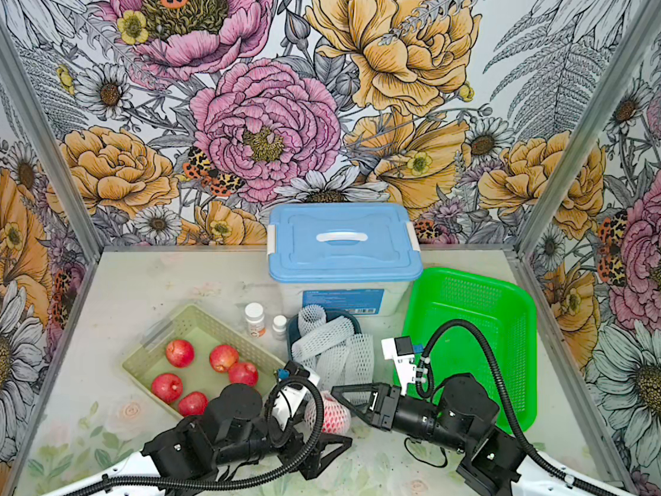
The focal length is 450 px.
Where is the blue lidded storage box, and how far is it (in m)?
(360, 258), 0.976 m
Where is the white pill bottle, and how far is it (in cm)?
(254, 311), 101.7 cm
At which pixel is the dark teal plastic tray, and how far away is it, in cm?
(293, 329), 100.3 cm
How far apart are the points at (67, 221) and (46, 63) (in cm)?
37.9
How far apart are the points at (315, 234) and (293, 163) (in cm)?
19.6
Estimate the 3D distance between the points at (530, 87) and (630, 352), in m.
0.577
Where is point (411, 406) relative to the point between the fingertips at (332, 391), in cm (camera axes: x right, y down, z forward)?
11.0, 0.9, -5.5
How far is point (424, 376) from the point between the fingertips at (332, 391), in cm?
14.4
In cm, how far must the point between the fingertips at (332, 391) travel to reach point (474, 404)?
21.7
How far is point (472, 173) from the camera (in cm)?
110.2
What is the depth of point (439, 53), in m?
0.896
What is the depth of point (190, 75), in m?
0.925
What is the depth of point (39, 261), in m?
1.016
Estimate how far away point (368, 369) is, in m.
0.888
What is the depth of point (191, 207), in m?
1.187
